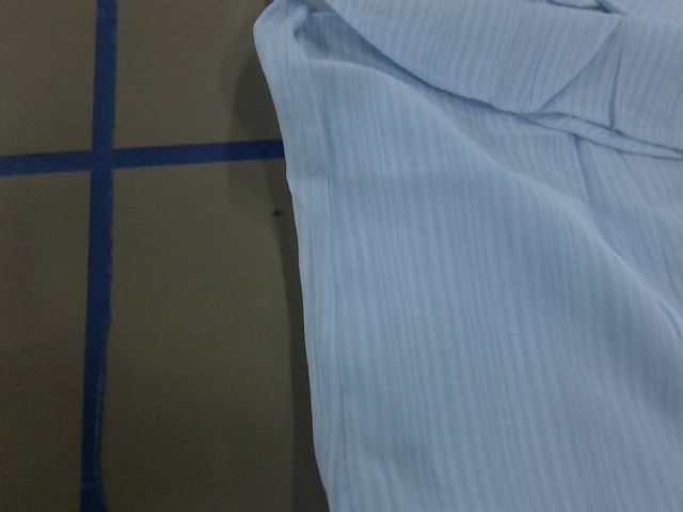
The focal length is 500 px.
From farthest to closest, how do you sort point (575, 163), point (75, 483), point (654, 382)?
point (575, 163) → point (654, 382) → point (75, 483)

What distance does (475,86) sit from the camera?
238 millimetres

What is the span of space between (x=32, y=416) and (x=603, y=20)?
312 mm

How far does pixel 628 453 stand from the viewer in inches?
7.80

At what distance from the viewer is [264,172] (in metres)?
0.227

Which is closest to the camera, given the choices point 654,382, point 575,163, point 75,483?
point 75,483

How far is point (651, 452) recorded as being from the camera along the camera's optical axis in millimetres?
200

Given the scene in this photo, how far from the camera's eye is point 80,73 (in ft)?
0.765

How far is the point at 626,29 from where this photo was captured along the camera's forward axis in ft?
0.813

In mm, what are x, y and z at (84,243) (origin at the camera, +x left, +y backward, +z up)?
(109, -211, 6)

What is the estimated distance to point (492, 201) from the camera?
220mm

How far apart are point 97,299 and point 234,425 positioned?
77 millimetres

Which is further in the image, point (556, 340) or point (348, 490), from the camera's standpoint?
point (556, 340)

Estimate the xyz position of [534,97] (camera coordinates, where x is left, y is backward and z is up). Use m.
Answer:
(-0.092, -0.239, 0.078)

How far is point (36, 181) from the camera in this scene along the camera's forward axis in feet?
0.709

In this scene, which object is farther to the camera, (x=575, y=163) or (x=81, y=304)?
(x=575, y=163)

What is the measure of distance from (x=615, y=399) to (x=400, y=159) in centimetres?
13.5

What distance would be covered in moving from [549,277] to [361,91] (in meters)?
0.117

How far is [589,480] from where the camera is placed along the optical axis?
7.62 inches

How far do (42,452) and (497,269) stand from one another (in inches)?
7.68

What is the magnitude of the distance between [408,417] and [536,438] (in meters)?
0.052

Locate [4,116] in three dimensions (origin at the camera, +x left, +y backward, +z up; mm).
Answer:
(152, -223, 64)

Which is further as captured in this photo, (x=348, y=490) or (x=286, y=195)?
(x=286, y=195)
